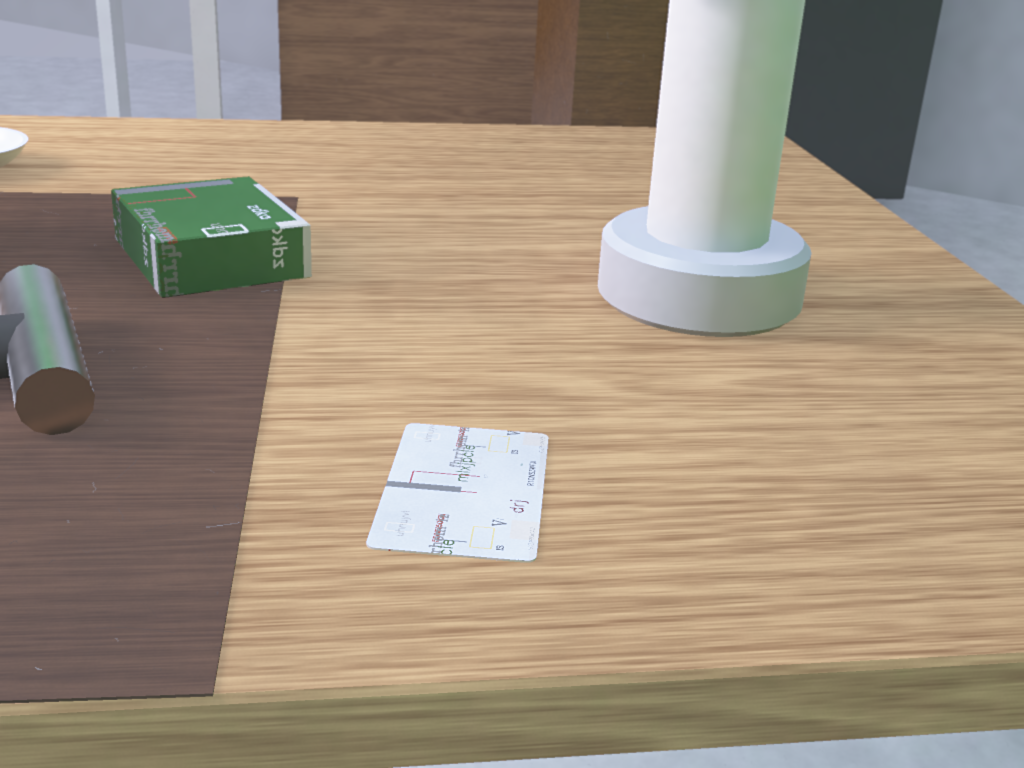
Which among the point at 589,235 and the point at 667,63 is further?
the point at 589,235

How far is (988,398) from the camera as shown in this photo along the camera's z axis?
497mm

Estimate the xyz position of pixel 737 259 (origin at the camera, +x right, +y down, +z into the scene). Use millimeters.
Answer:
(103, -57, 536)

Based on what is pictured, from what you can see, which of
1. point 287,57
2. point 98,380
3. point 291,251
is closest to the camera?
point 98,380

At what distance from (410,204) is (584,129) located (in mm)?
246

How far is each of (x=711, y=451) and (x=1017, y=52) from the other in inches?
131.87

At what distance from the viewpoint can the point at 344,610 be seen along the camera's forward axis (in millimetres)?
342

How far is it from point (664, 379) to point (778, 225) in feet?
0.445

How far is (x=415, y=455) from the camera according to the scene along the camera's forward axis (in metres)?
0.426

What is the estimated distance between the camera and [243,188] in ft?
2.025

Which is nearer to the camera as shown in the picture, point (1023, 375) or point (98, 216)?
point (1023, 375)

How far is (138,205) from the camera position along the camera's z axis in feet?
1.909

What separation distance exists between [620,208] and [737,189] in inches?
7.58

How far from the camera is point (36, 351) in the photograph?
42.7 centimetres

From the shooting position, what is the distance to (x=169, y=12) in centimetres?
492.4

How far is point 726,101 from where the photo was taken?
1.687 feet

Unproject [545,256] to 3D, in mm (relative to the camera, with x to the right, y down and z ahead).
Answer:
(18, -68, 632)
